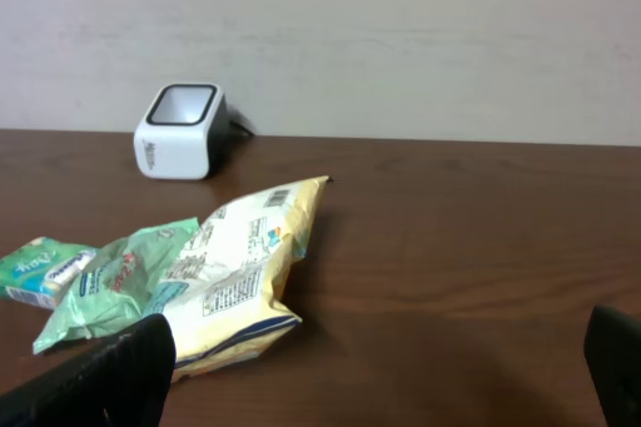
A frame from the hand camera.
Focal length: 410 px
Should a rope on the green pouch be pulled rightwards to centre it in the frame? Yes.
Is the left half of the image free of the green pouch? No.
